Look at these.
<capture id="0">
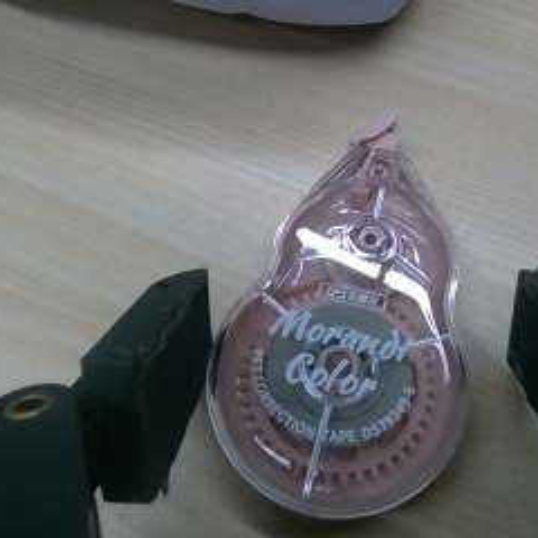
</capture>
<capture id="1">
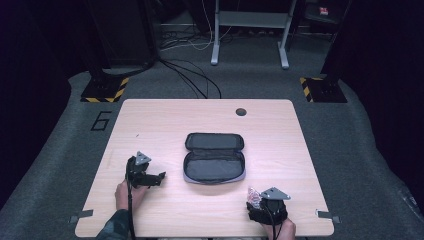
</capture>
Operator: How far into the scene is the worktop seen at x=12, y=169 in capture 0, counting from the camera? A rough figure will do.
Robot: 0.14 m
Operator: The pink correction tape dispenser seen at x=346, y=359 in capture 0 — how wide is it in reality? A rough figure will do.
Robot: 0.04 m
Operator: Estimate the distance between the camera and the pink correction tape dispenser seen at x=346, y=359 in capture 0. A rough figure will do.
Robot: 0.08 m
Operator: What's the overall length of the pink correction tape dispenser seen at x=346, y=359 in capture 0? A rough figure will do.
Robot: 0.06 m
